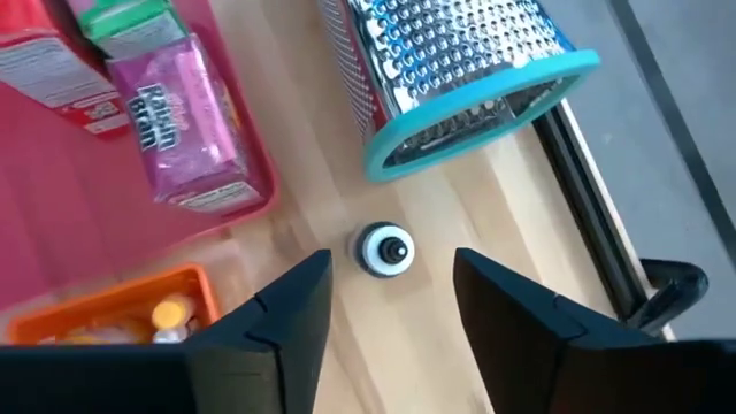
### From where this photo was taken, how far away is the bare table @ (483, 217) (inches)? Just the number.
12.4

### From where this photo was taken, how far away is the orange tray @ (109, 305) (inches)? Just the number.
9.2

### From where this photo was taken, how far away is the small dark bottle @ (384, 251) (inches)? Just the number.
7.9

### From where this photo was taken, how far away is the surface at (181, 281) (inches)? Just the number.
9.5

### From where this photo was taken, how far away is the pink box @ (185, 132) (inches)? Just the number.
6.5

